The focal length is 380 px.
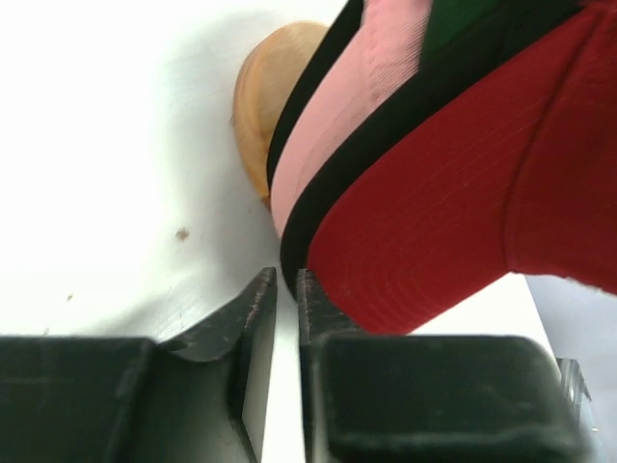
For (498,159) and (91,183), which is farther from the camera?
(91,183)

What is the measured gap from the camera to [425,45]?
11.0cm

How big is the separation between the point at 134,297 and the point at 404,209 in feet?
0.397

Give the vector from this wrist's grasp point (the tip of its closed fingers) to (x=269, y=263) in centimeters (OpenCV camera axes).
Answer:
(-1.3, 0.0, 7.1)

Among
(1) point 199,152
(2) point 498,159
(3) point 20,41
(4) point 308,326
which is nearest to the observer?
(4) point 308,326

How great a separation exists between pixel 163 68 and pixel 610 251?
0.669ft

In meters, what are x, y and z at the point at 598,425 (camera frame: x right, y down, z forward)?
(0.507, 0.325, 0.640)

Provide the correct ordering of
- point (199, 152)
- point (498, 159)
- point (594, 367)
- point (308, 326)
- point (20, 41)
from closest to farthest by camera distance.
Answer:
point (308, 326)
point (498, 159)
point (20, 41)
point (199, 152)
point (594, 367)

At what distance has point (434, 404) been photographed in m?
0.031

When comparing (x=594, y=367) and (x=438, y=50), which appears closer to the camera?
(x=438, y=50)

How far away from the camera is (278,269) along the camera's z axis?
0.224m

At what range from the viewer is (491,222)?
12.5cm

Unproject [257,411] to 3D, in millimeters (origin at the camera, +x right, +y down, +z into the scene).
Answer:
(-12, 48, 102)

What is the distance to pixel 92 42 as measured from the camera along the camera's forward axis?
170 mm

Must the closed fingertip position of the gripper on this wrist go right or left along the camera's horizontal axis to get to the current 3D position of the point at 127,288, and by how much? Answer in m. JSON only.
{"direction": "left", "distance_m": 0.071}

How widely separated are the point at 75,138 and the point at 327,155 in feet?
0.354

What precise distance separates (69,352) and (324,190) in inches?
4.25

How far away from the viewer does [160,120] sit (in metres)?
0.187

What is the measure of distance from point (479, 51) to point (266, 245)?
0.149m

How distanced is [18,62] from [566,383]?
729 mm

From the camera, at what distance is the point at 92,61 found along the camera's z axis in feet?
0.555

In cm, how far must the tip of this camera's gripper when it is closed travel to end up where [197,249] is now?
6.3

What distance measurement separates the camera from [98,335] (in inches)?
6.24

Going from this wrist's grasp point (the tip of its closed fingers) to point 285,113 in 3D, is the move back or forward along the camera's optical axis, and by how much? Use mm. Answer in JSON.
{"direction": "forward", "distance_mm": 26}

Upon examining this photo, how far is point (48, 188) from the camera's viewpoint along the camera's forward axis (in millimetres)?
150

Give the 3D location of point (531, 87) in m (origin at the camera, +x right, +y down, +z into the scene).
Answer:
(0.060, -0.039, 0.098)

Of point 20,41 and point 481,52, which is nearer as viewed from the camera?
point 481,52
